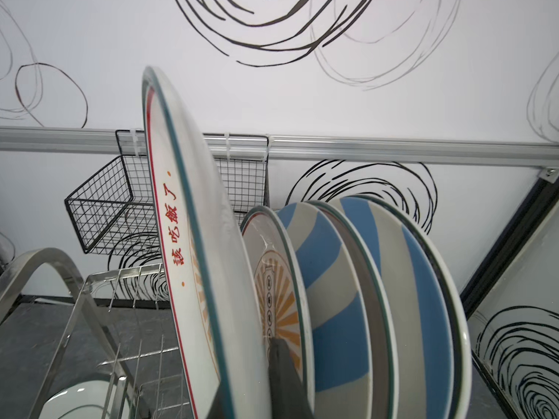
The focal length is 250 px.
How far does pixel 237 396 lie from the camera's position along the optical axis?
0.207ft

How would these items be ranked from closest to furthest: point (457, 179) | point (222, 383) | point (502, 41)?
point (222, 383) < point (502, 41) < point (457, 179)

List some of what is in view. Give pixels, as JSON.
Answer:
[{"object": "upright orange sunburst plate", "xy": [187, 220]}]

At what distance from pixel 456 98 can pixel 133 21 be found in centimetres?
52.2

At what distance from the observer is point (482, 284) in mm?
631

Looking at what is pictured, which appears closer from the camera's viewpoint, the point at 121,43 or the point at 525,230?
the point at 121,43

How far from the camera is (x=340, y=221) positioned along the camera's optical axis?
0.179 m

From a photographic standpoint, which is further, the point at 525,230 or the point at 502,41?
the point at 525,230

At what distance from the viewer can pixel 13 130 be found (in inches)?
16.19

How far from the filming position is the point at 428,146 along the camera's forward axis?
18.02 inches

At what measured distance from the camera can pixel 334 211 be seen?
0.608 ft

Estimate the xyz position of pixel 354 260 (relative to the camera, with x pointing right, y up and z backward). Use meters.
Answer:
(0.045, -0.029, -0.155)

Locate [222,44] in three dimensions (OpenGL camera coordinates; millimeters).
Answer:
(-90, 238, -375)

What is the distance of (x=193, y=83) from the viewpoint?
0.399m

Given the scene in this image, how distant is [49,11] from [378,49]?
495 millimetres

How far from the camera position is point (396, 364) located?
5.25 inches

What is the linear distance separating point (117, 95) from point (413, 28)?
47.8cm

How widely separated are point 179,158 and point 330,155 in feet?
1.350
